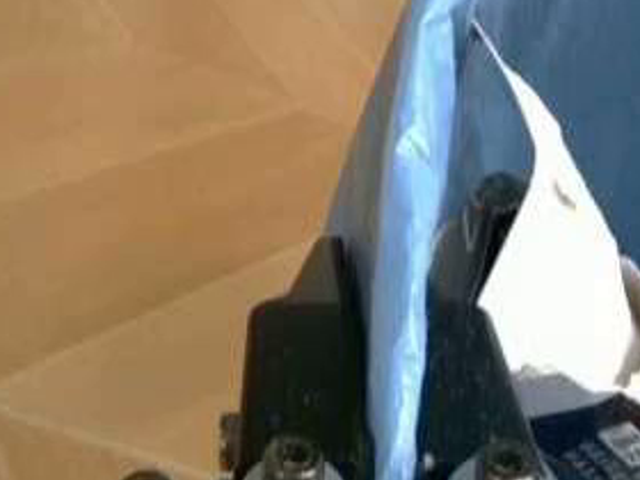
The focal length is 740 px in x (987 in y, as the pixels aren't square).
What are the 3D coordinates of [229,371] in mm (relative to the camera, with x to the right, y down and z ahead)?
(-73, 79, 584)

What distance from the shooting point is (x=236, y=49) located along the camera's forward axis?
2.816 ft

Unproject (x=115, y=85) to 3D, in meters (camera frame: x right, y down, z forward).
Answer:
(-0.209, -0.117, 0.751)

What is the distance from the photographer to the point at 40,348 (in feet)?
1.786

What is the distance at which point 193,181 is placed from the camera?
2.299 feet

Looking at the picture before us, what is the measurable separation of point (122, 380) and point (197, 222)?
0.155 meters

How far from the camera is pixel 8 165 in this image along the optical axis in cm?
64.4

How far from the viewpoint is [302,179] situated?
0.752m

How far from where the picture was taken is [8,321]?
55.1 cm

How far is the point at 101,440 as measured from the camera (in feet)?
1.691

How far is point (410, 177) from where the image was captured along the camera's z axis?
3.84 inches

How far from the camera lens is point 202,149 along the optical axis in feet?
2.403

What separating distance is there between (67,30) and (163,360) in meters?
0.350

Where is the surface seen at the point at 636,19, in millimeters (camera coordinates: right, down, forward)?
(76, -40, 183)
